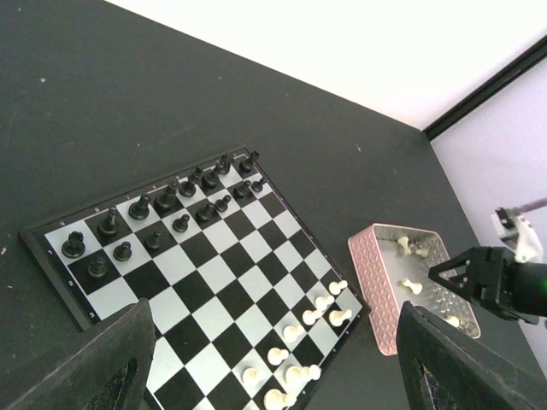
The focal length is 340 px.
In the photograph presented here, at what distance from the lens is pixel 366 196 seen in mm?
594

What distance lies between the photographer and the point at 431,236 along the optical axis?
567mm

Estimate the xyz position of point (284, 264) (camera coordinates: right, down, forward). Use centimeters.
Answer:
(1.1, 6.8, 40.1)

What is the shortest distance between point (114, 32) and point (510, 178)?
0.830 metres

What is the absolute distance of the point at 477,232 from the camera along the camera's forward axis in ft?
2.601

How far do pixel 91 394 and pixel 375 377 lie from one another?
0.416m

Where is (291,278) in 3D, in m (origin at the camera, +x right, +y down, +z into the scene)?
(0.020, 0.085, 0.396)

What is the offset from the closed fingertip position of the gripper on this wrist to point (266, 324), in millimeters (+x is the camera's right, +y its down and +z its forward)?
(-10, 89, 253)

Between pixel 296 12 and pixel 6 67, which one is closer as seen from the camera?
pixel 6 67

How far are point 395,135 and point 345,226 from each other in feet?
1.228

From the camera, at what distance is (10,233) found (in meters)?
0.281

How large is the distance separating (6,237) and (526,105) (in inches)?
37.45

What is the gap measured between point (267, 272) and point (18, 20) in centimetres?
41.8

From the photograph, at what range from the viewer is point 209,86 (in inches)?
20.34

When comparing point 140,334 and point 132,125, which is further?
point 132,125

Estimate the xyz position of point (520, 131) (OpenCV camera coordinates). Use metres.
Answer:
(0.552, -0.169, 0.747)

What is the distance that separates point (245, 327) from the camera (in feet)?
1.099

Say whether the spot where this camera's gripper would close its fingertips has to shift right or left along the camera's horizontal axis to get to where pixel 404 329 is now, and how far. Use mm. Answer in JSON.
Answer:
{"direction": "right", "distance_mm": 34}

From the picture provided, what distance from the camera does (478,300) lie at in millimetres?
372

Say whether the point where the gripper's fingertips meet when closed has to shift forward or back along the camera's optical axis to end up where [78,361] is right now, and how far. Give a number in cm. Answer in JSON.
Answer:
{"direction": "back", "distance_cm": 3.5}

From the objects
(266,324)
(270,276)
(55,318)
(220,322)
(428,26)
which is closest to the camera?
(55,318)

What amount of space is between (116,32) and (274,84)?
0.882 feet

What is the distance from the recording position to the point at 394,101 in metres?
0.811

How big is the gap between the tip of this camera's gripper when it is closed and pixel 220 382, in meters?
0.241

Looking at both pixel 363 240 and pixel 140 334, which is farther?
pixel 363 240

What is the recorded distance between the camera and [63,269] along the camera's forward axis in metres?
0.276

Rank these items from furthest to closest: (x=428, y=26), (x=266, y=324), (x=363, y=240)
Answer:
(x=428, y=26) → (x=363, y=240) → (x=266, y=324)
